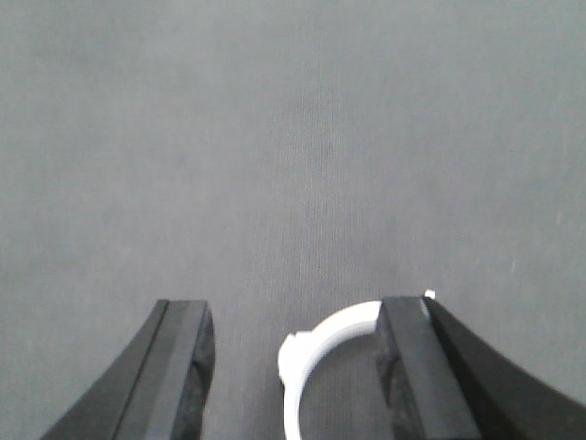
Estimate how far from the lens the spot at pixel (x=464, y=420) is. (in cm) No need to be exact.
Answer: Approx. 8 centimetres.
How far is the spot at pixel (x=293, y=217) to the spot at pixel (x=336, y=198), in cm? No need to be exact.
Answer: Approx. 4 centimetres.
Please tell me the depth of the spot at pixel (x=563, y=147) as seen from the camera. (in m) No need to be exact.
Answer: Approx. 0.38 metres.
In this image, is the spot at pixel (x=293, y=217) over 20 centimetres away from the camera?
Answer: Yes.
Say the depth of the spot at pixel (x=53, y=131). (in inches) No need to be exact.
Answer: Approx. 19 inches.
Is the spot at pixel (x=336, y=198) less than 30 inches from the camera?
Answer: Yes.
